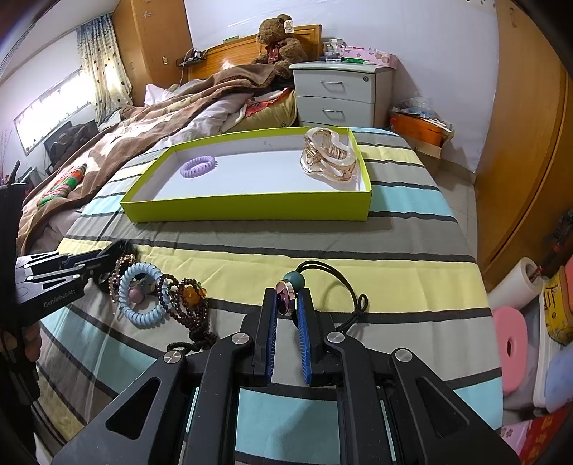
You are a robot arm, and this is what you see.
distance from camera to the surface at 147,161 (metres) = 0.372
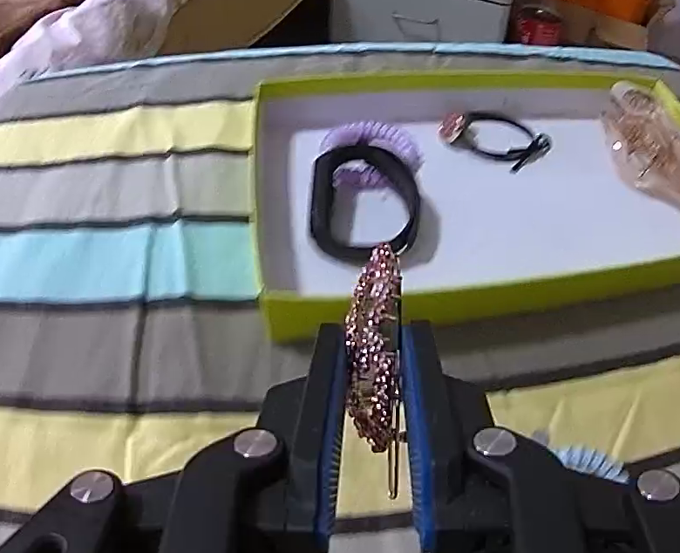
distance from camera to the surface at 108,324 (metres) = 0.233
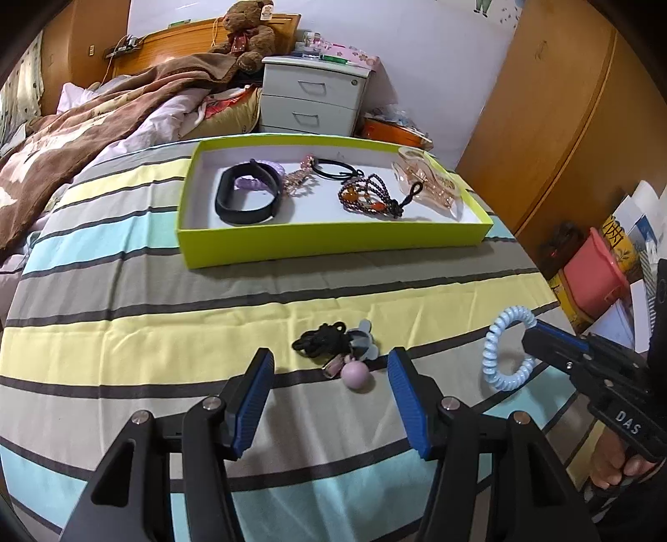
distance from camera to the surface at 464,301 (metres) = 0.191
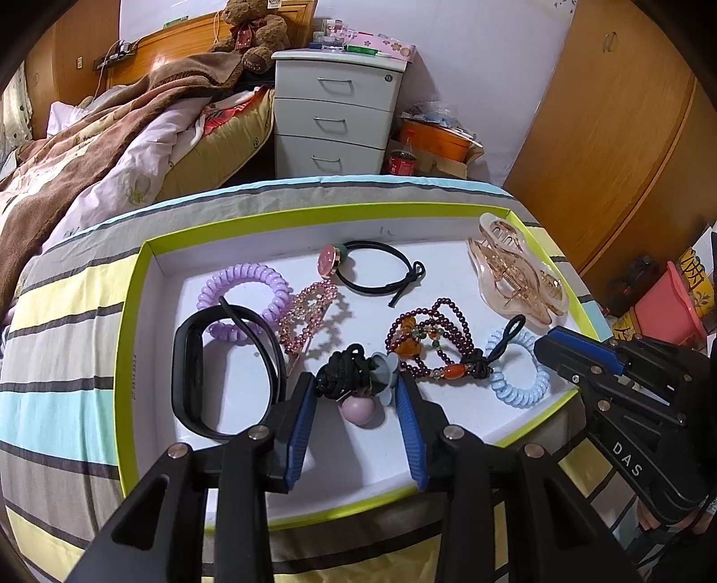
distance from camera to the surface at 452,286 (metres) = 0.182
